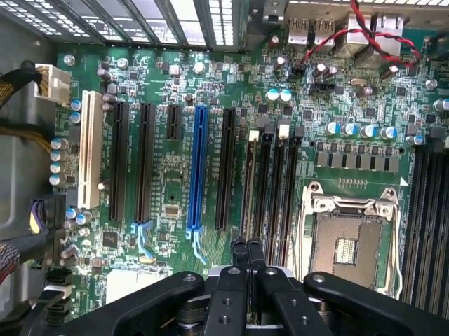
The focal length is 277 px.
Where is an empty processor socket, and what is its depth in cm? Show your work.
Pixel: (347, 245)
Edges: (301, 235), (398, 243)
Span in the image = sqrt((398 - 301)^2 + (243 - 235)^2) = 97 px
True span: about 7.0 cm
Distance from the camera = focal length * true span / span in the image = 277 * 7.0 / 97 = 20.0 cm
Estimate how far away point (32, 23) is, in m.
0.178
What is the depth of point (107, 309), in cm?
8.2
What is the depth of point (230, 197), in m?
0.207
